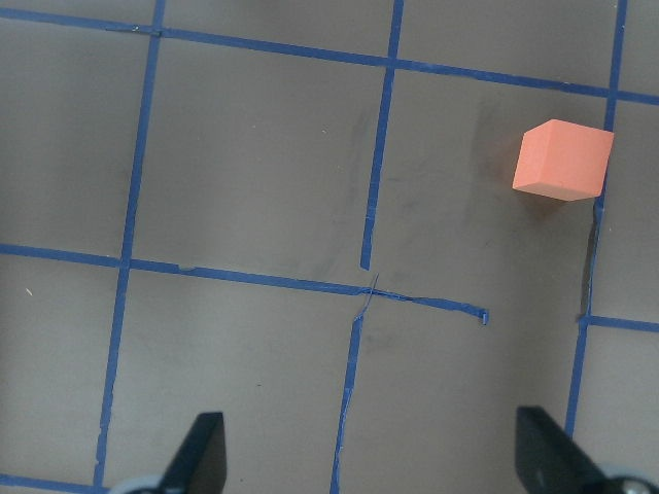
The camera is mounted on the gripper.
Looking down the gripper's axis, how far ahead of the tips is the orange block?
~11.5 inches
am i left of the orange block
Yes
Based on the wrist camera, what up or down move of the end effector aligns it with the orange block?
Up by 4.5 inches
